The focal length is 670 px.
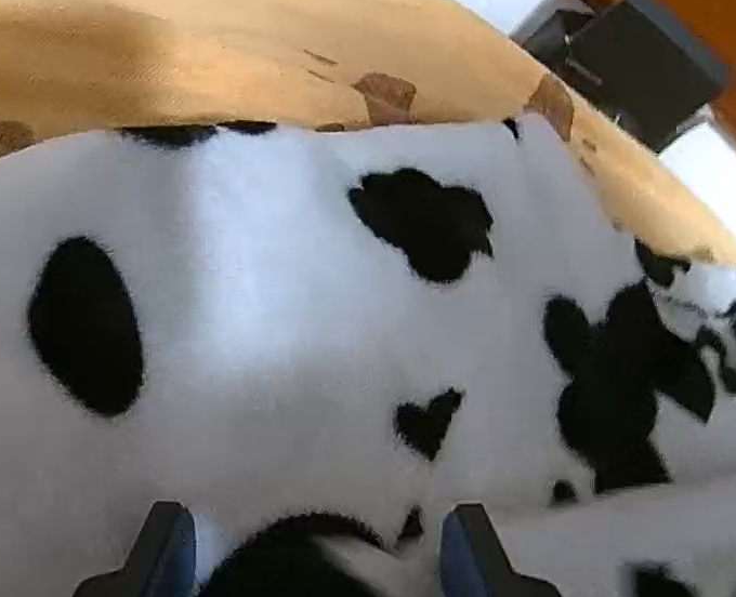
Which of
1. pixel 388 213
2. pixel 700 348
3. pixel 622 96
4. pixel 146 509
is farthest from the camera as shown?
pixel 622 96

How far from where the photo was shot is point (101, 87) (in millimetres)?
176

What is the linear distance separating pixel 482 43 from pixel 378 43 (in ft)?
0.249

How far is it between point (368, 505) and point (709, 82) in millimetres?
338

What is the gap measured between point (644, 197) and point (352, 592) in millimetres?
316

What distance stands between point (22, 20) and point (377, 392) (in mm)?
151

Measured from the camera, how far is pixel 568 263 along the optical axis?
221 mm

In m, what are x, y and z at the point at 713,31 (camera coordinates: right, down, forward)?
(0.208, -0.162, 0.338)

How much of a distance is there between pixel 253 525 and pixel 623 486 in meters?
0.125

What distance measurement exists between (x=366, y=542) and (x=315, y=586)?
16mm

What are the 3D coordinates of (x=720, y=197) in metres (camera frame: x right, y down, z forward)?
(0.257, -0.077, 0.436)

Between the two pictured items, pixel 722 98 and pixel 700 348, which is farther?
pixel 722 98

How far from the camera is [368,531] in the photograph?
12.6 cm

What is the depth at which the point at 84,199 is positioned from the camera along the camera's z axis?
125 mm

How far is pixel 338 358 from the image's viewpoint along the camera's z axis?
5.82 inches

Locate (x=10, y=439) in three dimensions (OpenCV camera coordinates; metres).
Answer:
(-0.062, 0.024, 0.102)

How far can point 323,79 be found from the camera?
0.232 m

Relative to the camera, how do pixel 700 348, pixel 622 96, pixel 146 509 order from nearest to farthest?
pixel 146 509
pixel 700 348
pixel 622 96

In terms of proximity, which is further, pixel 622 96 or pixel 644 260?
pixel 622 96

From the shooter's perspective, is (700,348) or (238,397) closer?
(238,397)

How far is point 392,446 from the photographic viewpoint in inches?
5.60

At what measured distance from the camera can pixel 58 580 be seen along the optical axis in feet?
0.311

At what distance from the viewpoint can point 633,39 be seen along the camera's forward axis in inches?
12.78
